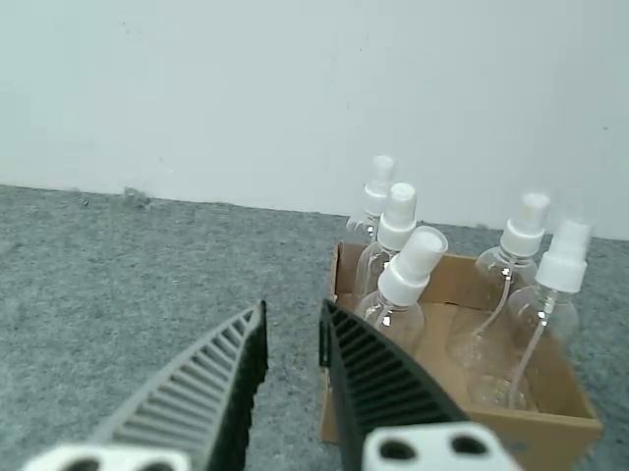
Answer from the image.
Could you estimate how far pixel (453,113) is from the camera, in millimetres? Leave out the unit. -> 435
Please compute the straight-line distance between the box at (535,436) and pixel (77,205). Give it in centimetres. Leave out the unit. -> 45.6
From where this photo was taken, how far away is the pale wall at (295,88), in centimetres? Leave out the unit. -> 42.9
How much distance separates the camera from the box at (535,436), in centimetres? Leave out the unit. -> 25.0
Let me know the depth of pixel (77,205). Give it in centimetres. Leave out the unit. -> 46.8
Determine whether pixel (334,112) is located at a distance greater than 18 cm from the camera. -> yep
